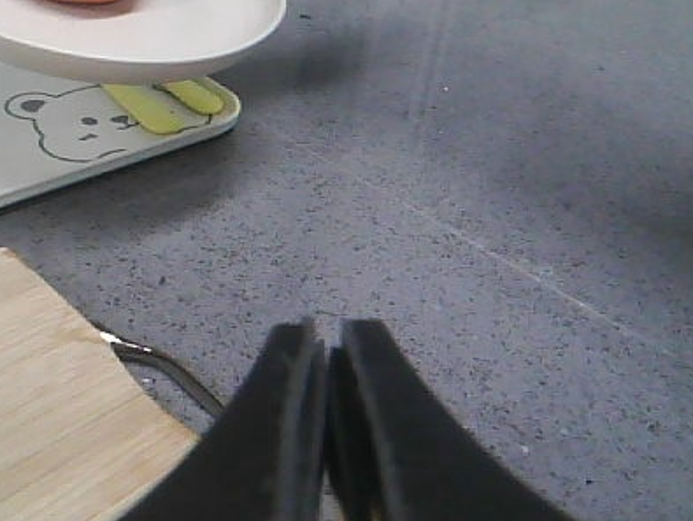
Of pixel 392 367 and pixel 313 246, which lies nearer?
pixel 392 367

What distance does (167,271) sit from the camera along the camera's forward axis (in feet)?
1.401

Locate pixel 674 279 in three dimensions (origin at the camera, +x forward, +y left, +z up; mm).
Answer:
(487, -182, -10)

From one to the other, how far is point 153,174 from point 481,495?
44.0cm

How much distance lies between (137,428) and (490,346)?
174 mm

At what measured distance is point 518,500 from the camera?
77 millimetres

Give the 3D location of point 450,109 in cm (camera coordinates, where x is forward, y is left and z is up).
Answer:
(62.0, -7.5, 11.0)

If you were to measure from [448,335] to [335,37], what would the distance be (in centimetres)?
35.7

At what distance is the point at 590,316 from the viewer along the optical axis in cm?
44.8

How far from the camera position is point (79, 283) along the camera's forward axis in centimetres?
41.0

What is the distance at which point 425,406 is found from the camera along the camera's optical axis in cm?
9.7

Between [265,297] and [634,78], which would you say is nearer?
[265,297]

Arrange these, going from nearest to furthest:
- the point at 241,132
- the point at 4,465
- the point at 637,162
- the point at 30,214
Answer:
the point at 4,465 < the point at 30,214 < the point at 241,132 < the point at 637,162

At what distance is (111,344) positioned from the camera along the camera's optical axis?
378 mm

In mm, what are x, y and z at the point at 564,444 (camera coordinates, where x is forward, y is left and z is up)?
(377, -92, -77)

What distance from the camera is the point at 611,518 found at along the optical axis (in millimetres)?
350

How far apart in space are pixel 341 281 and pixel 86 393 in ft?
0.486

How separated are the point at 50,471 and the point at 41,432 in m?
0.018

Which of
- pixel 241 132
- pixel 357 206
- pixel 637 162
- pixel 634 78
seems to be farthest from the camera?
pixel 634 78

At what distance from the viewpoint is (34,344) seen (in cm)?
35.4

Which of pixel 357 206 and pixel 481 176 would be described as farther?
pixel 481 176

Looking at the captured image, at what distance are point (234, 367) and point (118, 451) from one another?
0.075 meters

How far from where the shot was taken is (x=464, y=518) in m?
0.074
